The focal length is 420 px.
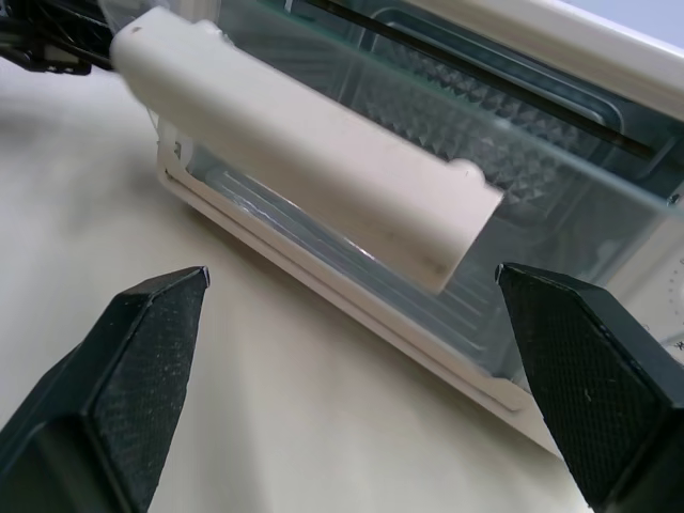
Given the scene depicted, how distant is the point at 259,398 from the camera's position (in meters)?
0.210

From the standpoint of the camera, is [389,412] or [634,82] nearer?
[634,82]

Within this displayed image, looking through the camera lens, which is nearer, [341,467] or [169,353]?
[169,353]

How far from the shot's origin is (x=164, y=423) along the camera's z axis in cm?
7.4

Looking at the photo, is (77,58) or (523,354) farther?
(77,58)

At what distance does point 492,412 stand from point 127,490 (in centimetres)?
20.6

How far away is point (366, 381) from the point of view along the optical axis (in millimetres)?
233

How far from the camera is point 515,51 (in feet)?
0.591

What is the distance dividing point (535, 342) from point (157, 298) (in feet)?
0.239

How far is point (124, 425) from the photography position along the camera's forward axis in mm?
61

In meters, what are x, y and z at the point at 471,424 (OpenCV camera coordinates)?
(0.074, 0.093, 0.228)

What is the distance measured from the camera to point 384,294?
243mm

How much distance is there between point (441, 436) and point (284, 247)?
13.7cm

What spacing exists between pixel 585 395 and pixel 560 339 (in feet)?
0.034

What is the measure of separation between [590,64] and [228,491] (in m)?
0.219

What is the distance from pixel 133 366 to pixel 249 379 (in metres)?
0.159

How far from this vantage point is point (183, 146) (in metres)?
0.269

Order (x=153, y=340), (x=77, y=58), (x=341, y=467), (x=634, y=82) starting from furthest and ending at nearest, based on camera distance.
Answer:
(x=77, y=58) > (x=341, y=467) > (x=634, y=82) > (x=153, y=340)

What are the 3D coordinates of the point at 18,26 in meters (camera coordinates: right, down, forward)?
(-0.165, -0.119, 0.218)

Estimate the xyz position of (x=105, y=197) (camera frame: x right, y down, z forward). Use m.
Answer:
(-0.165, -0.041, 0.300)

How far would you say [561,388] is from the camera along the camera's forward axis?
7.4 centimetres

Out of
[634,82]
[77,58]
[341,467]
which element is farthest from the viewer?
[77,58]

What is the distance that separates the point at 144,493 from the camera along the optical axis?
0.066 m
